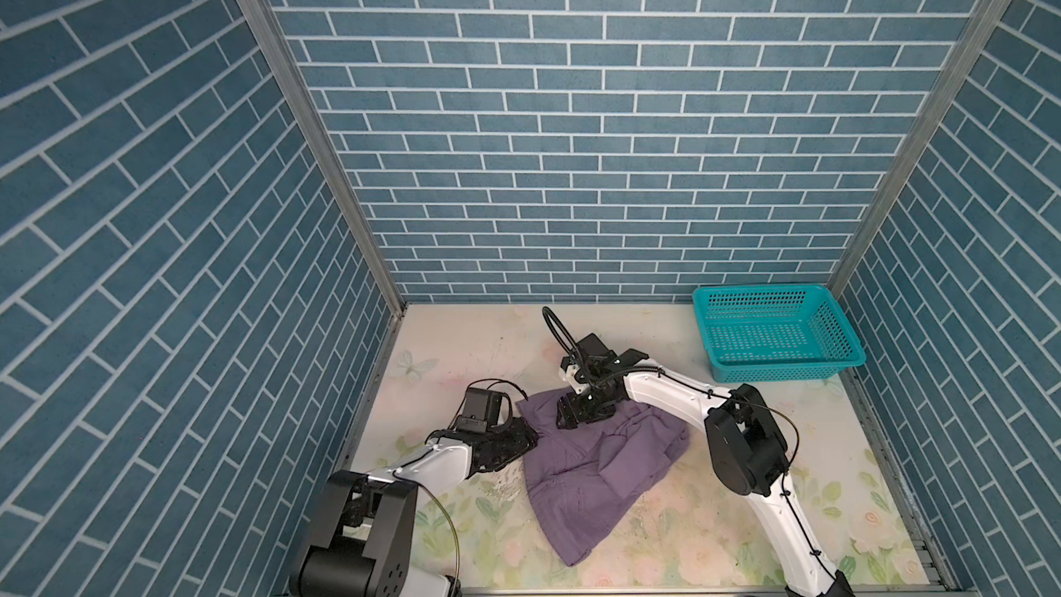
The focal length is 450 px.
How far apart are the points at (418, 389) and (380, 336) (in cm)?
22.9
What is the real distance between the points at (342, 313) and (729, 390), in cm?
85.3
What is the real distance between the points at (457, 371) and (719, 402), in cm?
69.4
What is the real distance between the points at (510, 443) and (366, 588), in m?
0.403
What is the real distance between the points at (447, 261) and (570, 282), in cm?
32.2
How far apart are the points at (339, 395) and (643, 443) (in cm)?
67.7
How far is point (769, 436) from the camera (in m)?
0.622
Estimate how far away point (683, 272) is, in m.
1.191
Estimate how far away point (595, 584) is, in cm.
79.8
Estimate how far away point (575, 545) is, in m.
0.808
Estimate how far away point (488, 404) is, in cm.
75.7
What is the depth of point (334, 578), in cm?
43.3
